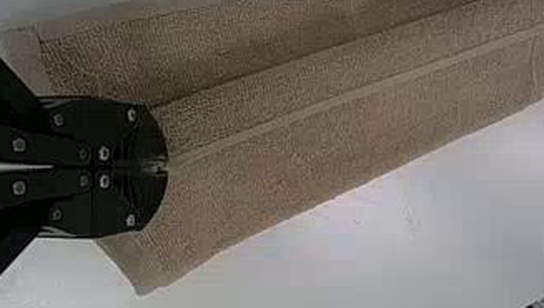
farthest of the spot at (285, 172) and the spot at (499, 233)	the spot at (499, 233)
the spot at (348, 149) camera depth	0.256 m
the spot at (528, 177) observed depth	0.424 m
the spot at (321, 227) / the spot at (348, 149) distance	0.086 m
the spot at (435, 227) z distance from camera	0.381 m
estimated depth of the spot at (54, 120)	0.140 m
